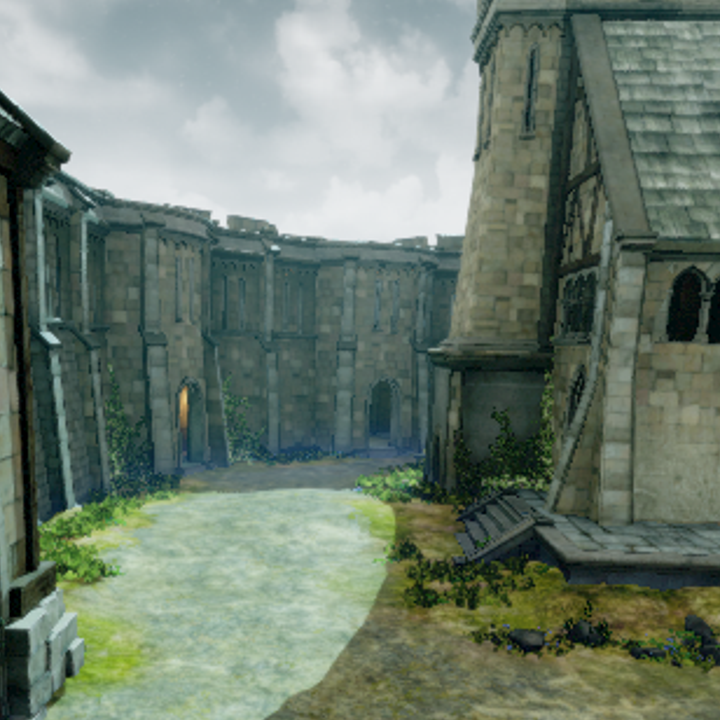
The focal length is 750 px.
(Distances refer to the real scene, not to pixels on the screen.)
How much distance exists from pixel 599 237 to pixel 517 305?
13.6 feet

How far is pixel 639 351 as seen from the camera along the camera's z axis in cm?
1918

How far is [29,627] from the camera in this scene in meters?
8.89

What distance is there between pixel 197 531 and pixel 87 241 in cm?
1267

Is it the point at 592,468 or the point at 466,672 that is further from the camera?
the point at 592,468

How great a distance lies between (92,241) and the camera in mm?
27281

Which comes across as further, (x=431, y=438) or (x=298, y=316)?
(x=298, y=316)

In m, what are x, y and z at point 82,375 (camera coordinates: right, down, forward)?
(-9.35, 0.60, 24.83)

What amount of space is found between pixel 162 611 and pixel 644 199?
14.8 m

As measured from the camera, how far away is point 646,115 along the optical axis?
72.2ft

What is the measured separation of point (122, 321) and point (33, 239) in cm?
786

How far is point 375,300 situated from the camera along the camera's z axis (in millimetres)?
39085

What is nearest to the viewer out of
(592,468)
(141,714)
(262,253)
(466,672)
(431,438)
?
(141,714)

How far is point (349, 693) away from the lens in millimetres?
10731

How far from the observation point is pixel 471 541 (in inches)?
789

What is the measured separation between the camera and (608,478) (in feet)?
60.0

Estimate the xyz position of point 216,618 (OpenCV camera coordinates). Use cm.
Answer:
(-278, 497, 1358)

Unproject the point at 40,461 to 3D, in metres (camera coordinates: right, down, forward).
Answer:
(-9.29, 2.97, 20.90)

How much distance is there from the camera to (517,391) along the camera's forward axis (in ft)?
79.7

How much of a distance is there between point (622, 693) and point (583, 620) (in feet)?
7.19

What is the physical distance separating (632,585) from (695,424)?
534cm

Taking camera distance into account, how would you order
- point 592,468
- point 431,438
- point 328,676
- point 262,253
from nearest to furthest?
point 328,676
point 592,468
point 431,438
point 262,253

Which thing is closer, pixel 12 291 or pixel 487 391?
pixel 12 291
